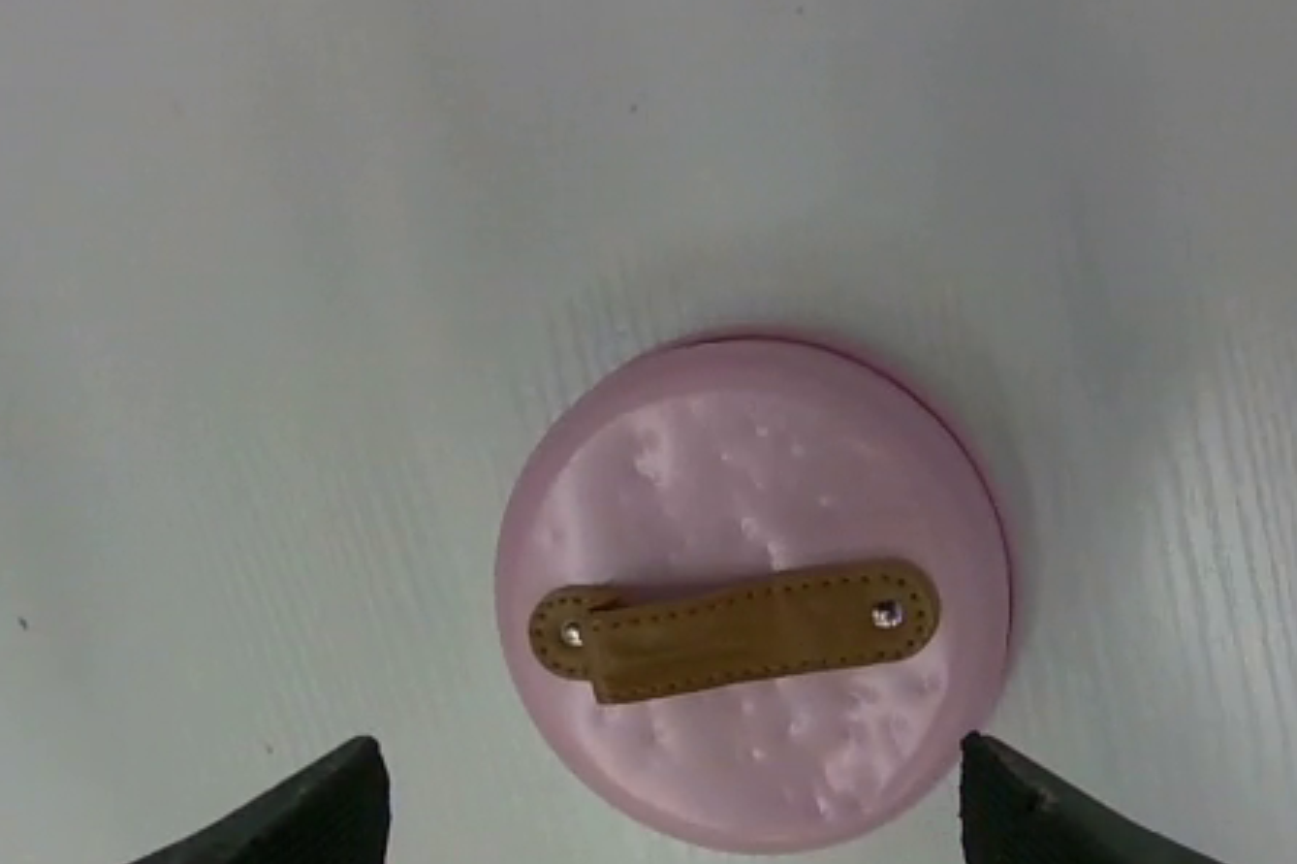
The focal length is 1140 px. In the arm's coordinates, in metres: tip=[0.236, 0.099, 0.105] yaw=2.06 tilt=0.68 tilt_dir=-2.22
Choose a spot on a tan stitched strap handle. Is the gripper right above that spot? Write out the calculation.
Tan stitched strap handle: at (870, 612)
Going straight down, the gripper lands at: (789, 617)
Gap right in the image ≈ 0.014 m
Gap up in the image ≈ 0.001 m
Image right, in the arm's axes = (cos(yaw), sin(yaw)) = (cos(2.06), sin(2.06)) = (-0.470, 0.883)
Image up, in the arm's axes = (-sin(yaw), cos(yaw)) = (-0.883, -0.470)
Move = gap right × image right + gap up × image up = 0.014 × (-0.470, 0.883) + 0.001 × (-0.883, -0.470) = (-0.007, 0.012) m
Target = tip + move = (0.236, 0.099) + (-0.007, 0.012) = (0.229, 0.111) m
Distance to move = √((-0.007)² + 0.012²) = 0.014 m
Lined up (within 0.02 m)? 0.014 < 0.02, so yes
